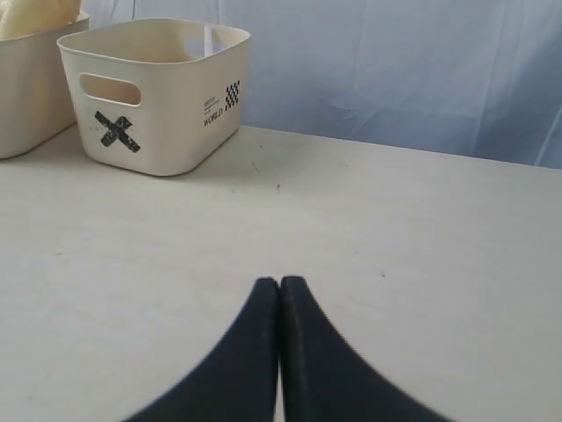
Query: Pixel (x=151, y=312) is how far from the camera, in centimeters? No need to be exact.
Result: about 35 centimeters
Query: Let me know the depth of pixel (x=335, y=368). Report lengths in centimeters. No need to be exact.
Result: about 7 centimeters
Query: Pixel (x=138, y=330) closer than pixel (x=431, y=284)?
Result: yes
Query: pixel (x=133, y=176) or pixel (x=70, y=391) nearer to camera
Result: pixel (x=70, y=391)
